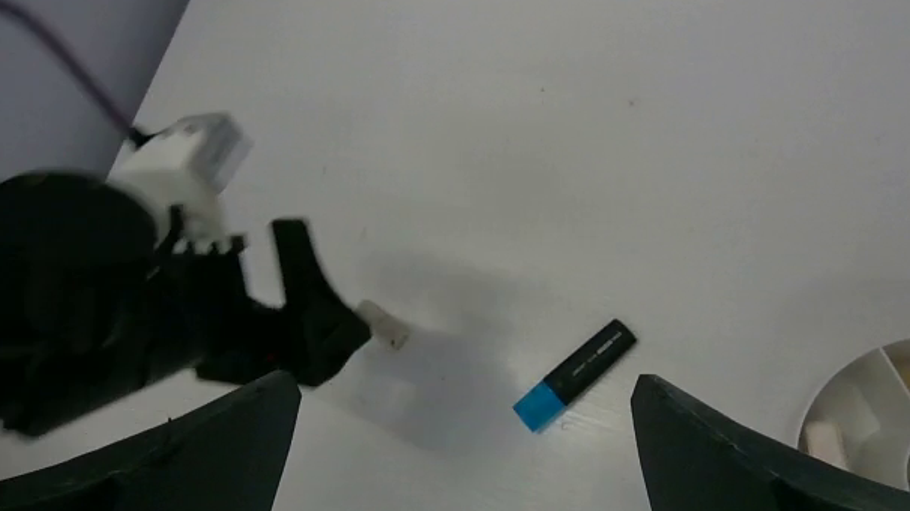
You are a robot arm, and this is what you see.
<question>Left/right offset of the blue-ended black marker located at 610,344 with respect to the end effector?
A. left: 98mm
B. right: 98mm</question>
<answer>B</answer>
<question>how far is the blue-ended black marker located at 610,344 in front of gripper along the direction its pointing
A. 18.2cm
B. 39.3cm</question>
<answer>A</answer>
